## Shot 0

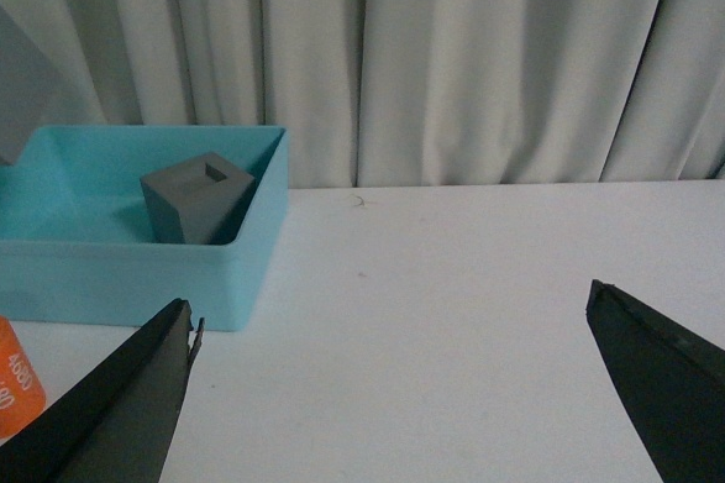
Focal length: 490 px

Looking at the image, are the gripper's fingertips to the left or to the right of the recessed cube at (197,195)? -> right
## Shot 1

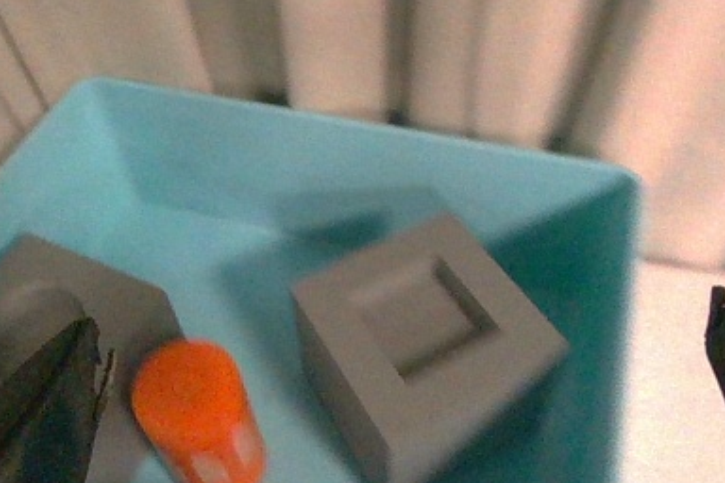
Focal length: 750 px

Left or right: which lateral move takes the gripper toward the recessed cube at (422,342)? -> right
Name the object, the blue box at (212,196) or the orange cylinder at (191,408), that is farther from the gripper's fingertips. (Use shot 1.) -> the blue box
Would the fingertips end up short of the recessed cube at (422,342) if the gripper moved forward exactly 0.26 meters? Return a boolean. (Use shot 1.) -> false
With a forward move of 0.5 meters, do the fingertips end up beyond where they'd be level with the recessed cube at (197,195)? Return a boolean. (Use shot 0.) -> true
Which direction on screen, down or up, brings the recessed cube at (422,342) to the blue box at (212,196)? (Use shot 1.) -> up
